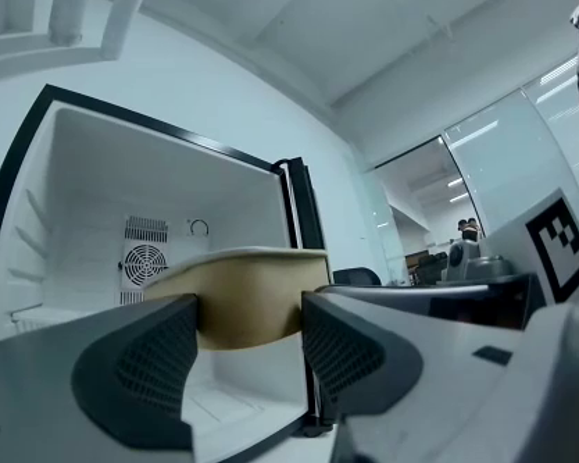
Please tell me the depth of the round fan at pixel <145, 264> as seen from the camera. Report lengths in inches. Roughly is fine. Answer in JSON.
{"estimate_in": 14}
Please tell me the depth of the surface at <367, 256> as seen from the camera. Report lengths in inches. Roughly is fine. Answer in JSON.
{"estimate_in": 65}
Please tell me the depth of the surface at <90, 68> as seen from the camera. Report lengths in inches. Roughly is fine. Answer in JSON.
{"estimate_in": 15}
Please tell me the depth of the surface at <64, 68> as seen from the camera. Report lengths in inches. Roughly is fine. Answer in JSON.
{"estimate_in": 12}
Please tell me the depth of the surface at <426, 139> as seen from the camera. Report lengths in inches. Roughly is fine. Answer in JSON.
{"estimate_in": 83}
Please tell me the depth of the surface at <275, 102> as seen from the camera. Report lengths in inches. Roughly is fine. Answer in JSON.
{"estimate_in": 52}
